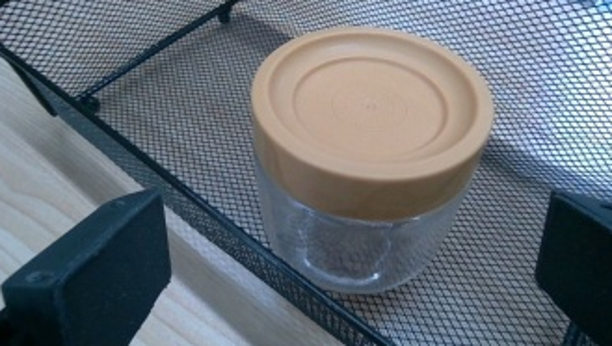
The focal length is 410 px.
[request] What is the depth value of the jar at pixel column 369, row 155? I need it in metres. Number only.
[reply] 0.119
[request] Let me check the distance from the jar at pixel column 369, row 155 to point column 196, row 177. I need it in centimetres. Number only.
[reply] 14.0
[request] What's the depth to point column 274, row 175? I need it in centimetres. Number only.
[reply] 12.9
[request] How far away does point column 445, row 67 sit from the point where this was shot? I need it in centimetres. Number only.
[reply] 14.0
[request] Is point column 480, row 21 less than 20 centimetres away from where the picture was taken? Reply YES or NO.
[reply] NO.
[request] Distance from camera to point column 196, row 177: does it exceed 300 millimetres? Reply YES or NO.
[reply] NO.
